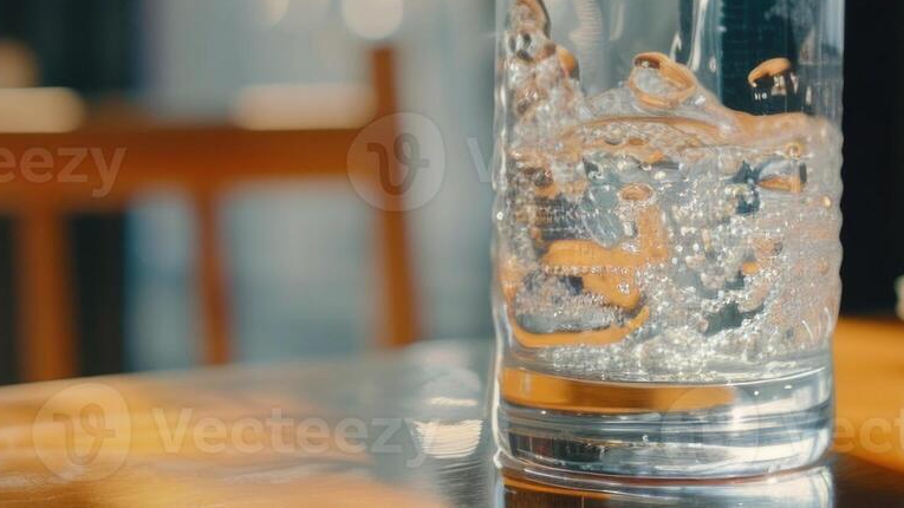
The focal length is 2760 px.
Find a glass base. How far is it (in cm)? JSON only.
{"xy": [659, 425], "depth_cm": 61.2}
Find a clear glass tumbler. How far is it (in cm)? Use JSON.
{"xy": [665, 193], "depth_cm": 61.5}
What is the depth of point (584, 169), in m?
0.618
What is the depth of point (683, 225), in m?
0.615
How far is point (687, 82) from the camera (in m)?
0.615
